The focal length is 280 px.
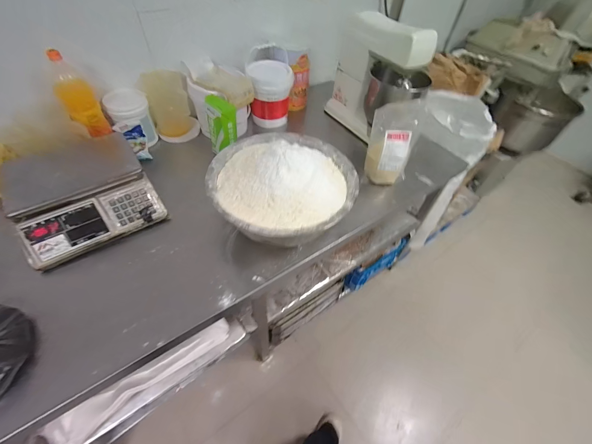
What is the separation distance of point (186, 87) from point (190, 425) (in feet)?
4.524

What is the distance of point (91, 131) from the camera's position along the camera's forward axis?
0.874 meters

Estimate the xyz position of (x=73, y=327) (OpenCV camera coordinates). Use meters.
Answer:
(-0.497, 0.237, 0.622)

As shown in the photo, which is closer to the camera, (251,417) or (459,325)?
(251,417)

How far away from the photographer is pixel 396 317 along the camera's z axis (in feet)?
5.491

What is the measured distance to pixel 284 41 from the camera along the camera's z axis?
124.4 centimetres

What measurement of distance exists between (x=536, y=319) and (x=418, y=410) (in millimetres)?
1232

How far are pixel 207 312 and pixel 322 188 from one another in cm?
41.0

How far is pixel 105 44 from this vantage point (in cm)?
89.7

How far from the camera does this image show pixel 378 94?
1030 millimetres

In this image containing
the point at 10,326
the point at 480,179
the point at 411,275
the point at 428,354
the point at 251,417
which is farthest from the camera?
the point at 480,179

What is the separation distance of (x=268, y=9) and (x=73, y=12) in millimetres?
691

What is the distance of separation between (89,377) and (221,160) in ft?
1.934

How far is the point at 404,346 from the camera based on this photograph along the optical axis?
61.50 inches

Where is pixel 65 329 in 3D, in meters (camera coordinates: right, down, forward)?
(-0.514, 0.240, 0.619)

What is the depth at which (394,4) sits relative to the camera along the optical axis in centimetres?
141.1

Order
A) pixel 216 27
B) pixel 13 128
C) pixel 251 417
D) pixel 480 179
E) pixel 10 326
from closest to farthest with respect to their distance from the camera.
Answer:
pixel 10 326 → pixel 13 128 → pixel 216 27 → pixel 251 417 → pixel 480 179

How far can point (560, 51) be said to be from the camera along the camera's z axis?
1.491 m

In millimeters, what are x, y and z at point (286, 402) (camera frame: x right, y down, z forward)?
(-42, 831, 1277)

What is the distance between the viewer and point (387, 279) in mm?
1720

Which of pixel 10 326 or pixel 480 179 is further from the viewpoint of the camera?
pixel 480 179

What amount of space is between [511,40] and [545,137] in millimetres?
670

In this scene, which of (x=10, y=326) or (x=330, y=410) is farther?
(x=330, y=410)
